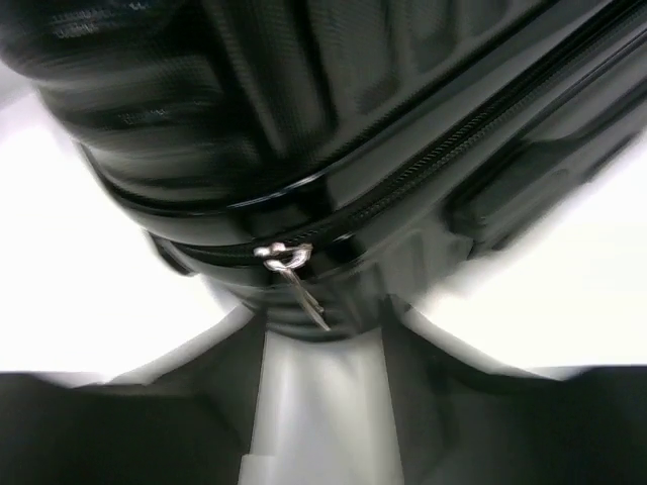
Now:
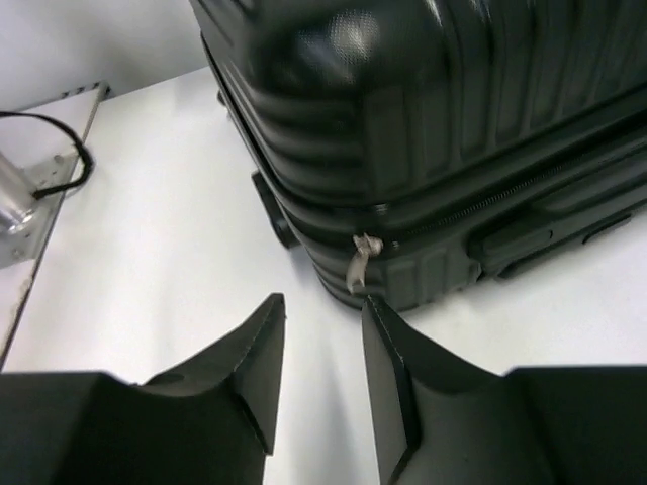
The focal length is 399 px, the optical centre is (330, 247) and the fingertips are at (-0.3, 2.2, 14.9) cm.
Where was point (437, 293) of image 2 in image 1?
[412, 295]
